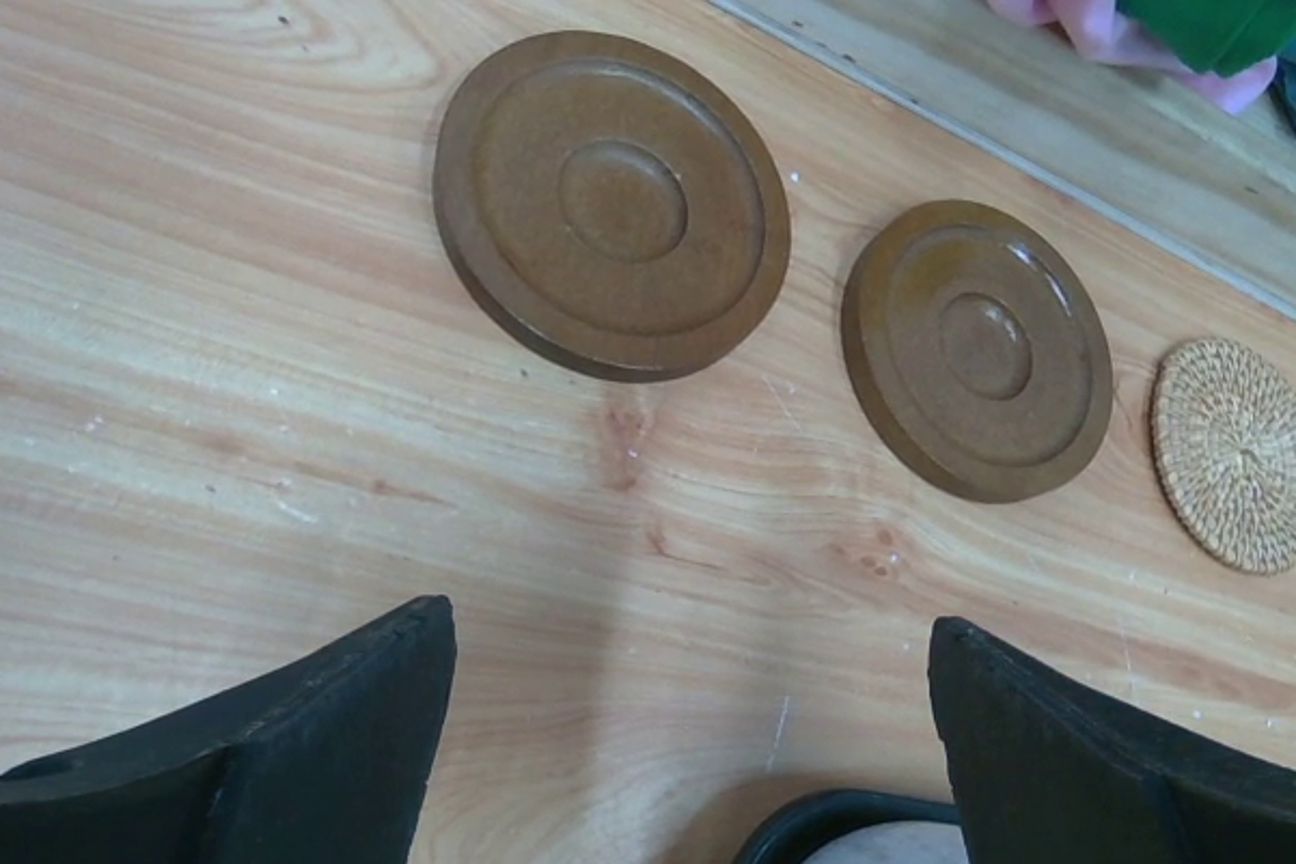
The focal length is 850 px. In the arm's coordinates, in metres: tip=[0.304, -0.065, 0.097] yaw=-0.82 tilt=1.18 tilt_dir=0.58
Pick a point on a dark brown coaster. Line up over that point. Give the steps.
Dark brown coaster: at (615, 216)
Spot straight below the gripper: (572, 673)
Gap right in the image ≈ 0.002 m
Gap up in the image ≈ 0.134 m
Image right, in the arm's axes = (cos(yaw), sin(yaw)) = (cos(-0.82), sin(-0.82)) = (0.682, -0.731)
Image up, in the arm's axes = (-sin(yaw), cos(yaw)) = (0.731, 0.682)
Move = gap right × image right + gap up × image up = 0.002 × (0.682, -0.731) + 0.134 × (0.731, 0.682) = (0.099, 0.090) m
New position = tip + move = (0.304, -0.065) + (0.099, 0.090) = (0.403, 0.025) m
Distance to move = √(0.099² + 0.090²) = 0.134 m
Lined up before moving (within 0.02 m)? 0.134 ≥ 0.02, so no
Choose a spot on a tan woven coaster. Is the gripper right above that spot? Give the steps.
Tan woven coaster: at (1232, 429)
Spot straight below the gripper: (572, 673)
Gap right in the image ≈ 0.264 m
Gap up in the image ≈ 0.111 m
Image right, in the arm's axes = (cos(yaw), sin(yaw)) = (cos(-0.82), sin(-0.82)) = (0.682, -0.731)
Image up, in the arm's axes = (-sin(yaw), cos(yaw)) = (0.731, 0.682)
Move = gap right × image right + gap up × image up = 0.264 × (0.682, -0.731) + 0.111 × (0.731, 0.682) = (0.261, -0.117) m
New position = tip + move = (0.304, -0.065) + (0.261, -0.117) = (0.565, -0.182) m
Distance to move = √(0.261² + (-0.117)²) = 0.286 m
Lined up (within 0.02 m)? 0.286 ≥ 0.02, so no
